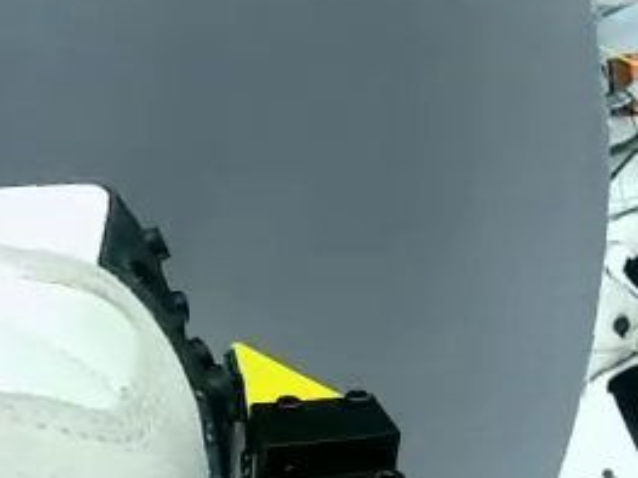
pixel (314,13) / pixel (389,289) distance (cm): 23.6
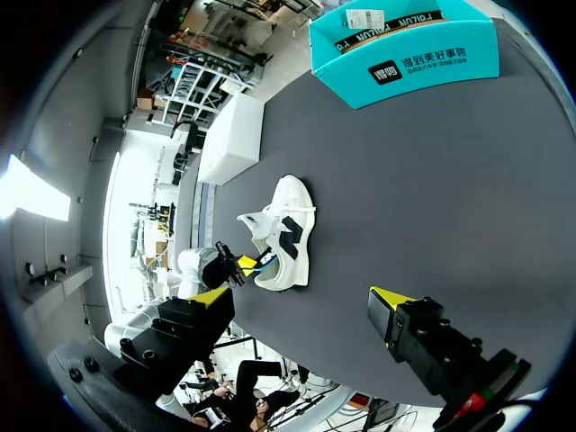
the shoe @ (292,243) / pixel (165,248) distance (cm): 455.6
